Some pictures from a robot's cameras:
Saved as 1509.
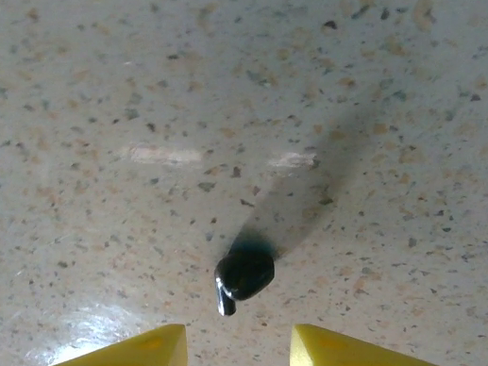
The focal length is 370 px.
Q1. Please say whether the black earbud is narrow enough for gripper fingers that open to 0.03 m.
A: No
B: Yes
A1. B: Yes

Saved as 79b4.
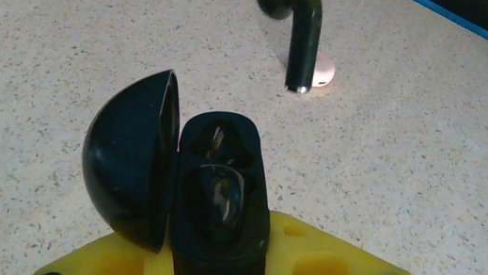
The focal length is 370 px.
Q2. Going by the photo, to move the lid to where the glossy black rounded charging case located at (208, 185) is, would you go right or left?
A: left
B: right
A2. B: right

